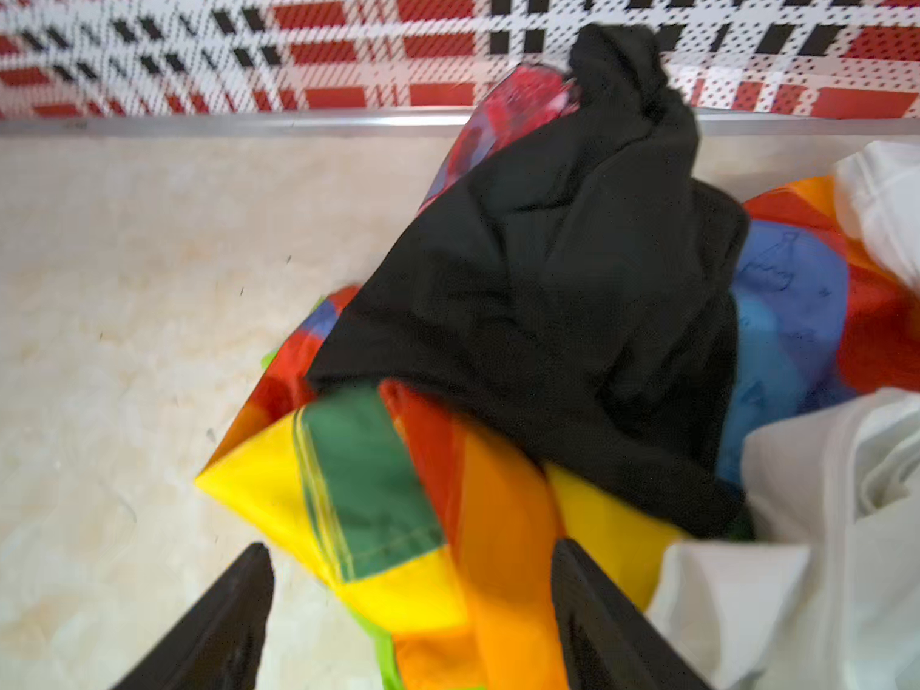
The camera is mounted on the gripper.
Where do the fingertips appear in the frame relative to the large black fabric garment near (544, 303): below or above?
below

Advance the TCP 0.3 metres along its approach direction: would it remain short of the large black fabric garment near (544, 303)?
no

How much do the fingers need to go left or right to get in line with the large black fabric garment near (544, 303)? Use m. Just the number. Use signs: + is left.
-0.062

